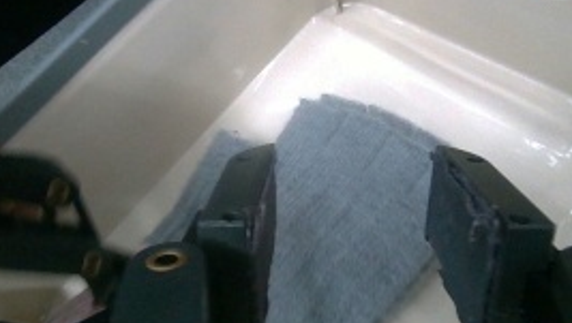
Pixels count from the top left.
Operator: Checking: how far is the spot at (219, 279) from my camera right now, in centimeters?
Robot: 7.6
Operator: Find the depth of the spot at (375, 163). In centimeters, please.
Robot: 18.9
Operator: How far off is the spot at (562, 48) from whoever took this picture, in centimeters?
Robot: 18.2
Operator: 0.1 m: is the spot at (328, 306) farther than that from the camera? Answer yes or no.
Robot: yes
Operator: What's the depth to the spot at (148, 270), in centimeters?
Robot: 6.8
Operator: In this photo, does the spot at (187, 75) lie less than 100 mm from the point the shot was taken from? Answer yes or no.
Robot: no
